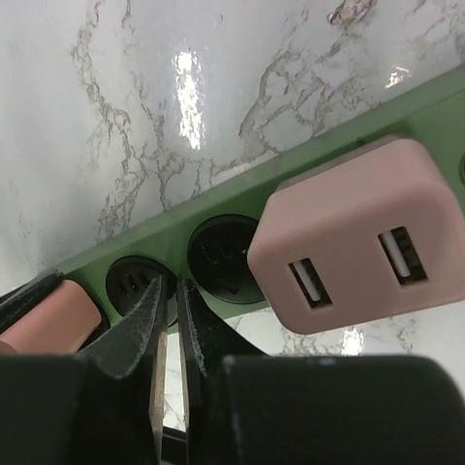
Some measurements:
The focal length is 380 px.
The plug lies at roughly 85 mm from the camera.
The plug lies to the gripper's right.
